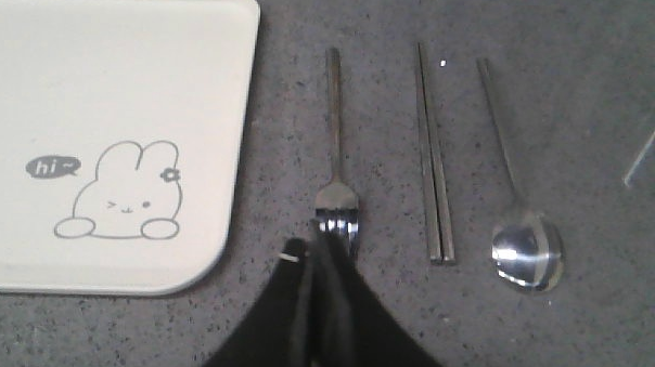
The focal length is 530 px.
Query: Suppose the robot wants the white plate at pixel (104, 92) dead centre in its view. Should it rotate the camera left or right?
Result: left
Query: Which half of the picture (left or right) would you mask so that the white plate at pixel (104, 92) stays visible?
Result: right
